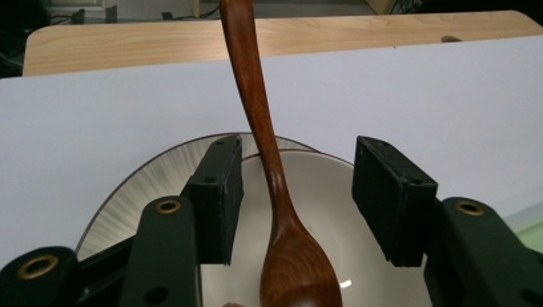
Prompt: How far is the brown wooden spoon from me, looking through this camera? Report lengths in metres.
Response: roughly 0.132 meters

Prompt: white bowl visible? Reply YES or NO.
Response: YES

